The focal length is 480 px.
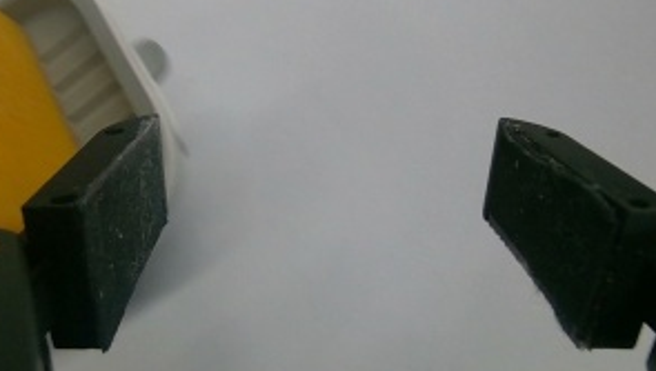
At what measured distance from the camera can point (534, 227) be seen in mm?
96

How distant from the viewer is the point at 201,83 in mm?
246

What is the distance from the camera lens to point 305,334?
0.206 meters

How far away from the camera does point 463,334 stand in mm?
221

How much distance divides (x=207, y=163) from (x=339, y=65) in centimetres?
9.4

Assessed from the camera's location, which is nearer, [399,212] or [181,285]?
[181,285]

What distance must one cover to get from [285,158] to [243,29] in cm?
8.4

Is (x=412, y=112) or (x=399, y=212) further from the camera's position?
(x=412, y=112)

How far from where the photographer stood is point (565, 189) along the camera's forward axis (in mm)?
86

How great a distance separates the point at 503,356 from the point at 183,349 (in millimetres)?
138

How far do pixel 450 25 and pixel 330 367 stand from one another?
0.694 feet

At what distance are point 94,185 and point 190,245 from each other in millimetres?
141

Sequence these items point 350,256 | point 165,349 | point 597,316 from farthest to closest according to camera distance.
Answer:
point 350,256, point 165,349, point 597,316

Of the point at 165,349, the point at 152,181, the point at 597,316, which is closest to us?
the point at 597,316

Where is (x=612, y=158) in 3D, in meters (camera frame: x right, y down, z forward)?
(0.158, -0.015, 0.278)

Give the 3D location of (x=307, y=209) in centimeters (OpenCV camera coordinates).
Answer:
(-1.0, 1.1, 23.0)

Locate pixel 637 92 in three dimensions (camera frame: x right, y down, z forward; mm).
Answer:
(188, -58, 304)

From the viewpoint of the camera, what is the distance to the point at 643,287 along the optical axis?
7.9cm

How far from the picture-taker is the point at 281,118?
0.247 metres

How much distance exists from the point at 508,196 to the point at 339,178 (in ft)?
0.457

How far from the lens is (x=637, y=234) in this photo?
75 mm

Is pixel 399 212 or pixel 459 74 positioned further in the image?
pixel 459 74

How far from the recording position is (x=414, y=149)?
256 mm
